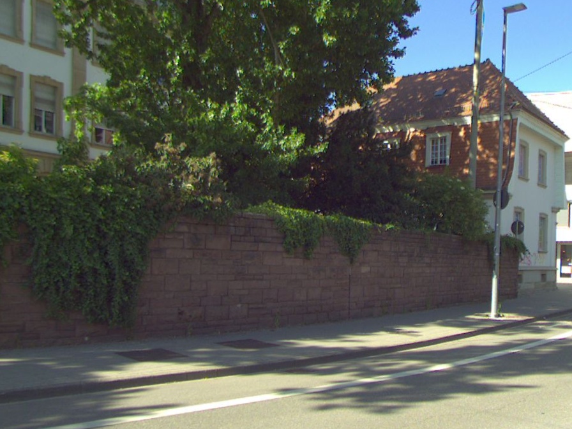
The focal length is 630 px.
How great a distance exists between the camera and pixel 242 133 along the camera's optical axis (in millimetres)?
15593

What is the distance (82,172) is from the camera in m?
10.7

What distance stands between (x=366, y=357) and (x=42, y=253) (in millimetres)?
5596

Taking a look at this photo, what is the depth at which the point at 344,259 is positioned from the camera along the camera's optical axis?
1562 cm

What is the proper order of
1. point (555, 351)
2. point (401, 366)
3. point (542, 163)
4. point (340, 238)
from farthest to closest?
point (542, 163), point (340, 238), point (555, 351), point (401, 366)

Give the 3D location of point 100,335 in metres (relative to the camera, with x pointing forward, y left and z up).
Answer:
(10.93, 3.19, -2.01)

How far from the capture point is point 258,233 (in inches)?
528

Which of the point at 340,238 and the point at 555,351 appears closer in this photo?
the point at 555,351

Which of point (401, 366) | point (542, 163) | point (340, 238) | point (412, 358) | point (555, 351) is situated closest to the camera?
point (401, 366)

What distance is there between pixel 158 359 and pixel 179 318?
8.20 ft

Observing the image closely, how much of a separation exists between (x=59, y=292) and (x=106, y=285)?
0.77 meters

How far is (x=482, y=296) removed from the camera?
903 inches

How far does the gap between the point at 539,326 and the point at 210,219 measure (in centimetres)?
904

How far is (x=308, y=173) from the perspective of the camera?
1990 cm

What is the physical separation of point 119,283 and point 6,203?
2.10 metres

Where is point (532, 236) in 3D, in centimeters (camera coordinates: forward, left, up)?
(3028, -1193, -104)

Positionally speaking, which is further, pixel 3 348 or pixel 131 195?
pixel 131 195

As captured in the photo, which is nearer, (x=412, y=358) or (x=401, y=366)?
(x=401, y=366)

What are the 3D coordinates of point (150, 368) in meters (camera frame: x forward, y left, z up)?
(8.86, 1.90, -2.09)

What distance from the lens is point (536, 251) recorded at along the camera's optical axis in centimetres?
3080

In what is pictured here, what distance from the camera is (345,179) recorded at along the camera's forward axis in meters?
20.3

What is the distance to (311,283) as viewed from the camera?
14696 mm

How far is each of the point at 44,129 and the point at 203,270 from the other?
2455 cm
